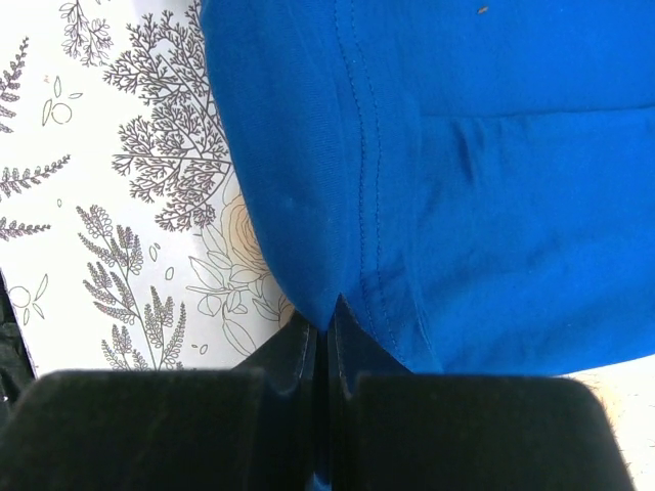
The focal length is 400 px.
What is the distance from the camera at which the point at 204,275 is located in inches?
6.44

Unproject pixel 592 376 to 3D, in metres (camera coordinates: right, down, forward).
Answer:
(0.127, 0.061, 0.191)

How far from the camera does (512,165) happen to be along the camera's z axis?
0.544 feet

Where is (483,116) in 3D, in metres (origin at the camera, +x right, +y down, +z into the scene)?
(0.063, -0.055, 0.163)

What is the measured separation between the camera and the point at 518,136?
0.165 meters

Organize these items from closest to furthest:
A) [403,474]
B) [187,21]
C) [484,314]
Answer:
[403,474]
[187,21]
[484,314]

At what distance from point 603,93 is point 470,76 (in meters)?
0.060

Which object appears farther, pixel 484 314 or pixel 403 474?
pixel 484 314

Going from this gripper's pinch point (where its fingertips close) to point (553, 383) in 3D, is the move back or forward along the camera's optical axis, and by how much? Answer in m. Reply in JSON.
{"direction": "back", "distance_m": 0.116}

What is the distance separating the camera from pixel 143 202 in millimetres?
157

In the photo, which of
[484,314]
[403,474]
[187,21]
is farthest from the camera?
[484,314]

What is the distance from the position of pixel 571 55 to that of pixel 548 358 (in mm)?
130

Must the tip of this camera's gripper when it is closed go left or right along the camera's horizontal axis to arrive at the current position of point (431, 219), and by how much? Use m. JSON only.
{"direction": "right", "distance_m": 0.044}

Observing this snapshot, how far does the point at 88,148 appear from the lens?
0.152m

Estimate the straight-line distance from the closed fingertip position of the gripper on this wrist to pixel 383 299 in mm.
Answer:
28

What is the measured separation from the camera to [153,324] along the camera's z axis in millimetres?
164

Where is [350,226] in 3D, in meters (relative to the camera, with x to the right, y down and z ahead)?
(0.009, -0.009, 0.153)

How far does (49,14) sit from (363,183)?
0.130 metres

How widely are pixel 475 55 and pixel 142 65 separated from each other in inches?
5.08

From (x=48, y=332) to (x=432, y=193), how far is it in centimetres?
16.4

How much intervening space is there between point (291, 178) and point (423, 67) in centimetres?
6.9

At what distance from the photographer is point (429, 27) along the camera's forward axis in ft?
0.504

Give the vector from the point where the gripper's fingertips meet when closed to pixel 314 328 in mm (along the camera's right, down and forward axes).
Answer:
(-2, 1, -44)

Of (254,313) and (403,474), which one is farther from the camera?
(254,313)

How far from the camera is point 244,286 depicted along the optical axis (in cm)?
16.6

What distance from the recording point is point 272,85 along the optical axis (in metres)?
0.138
